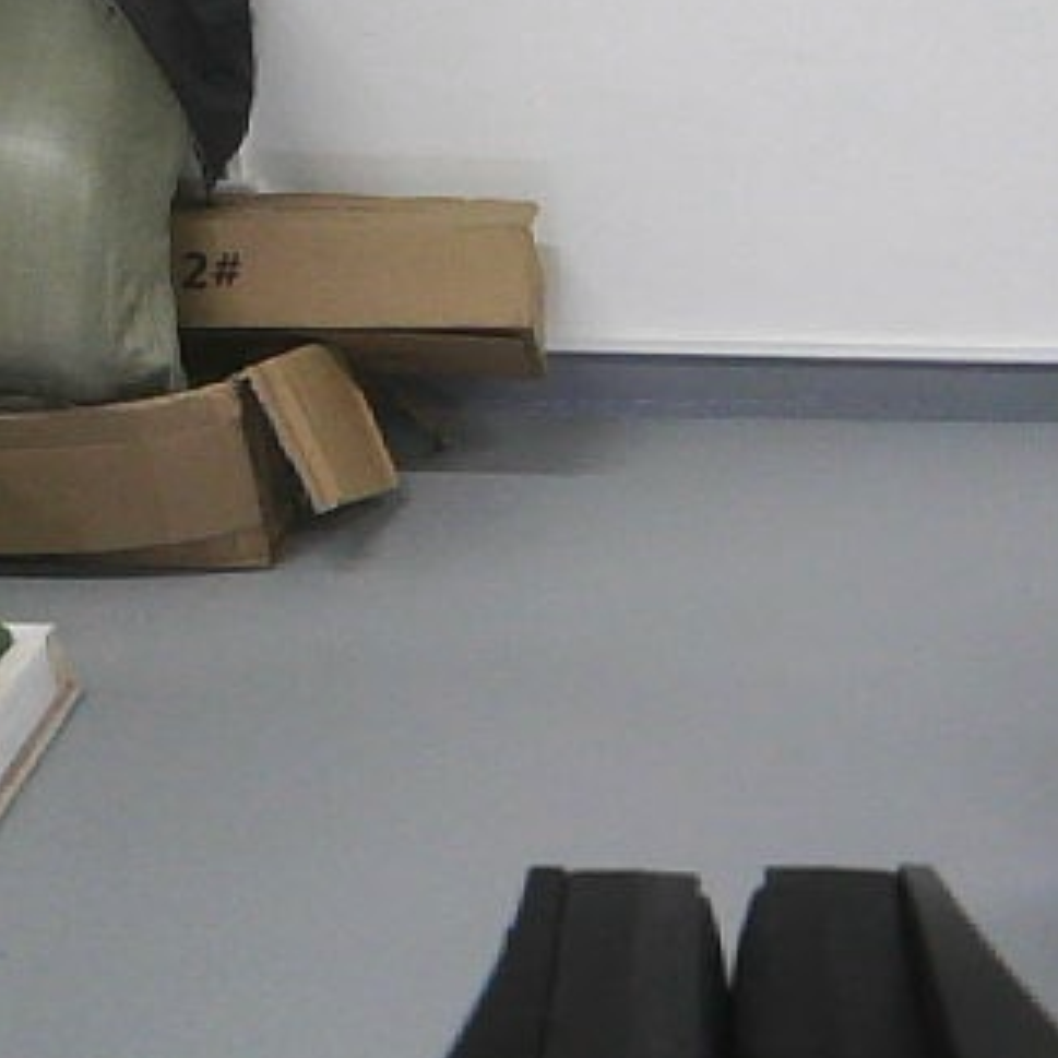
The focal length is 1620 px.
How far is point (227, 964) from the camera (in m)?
1.440
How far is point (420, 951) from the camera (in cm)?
145.9
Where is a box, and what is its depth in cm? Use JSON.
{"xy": [414, 283], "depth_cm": 219.3}
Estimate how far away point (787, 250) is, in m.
2.460
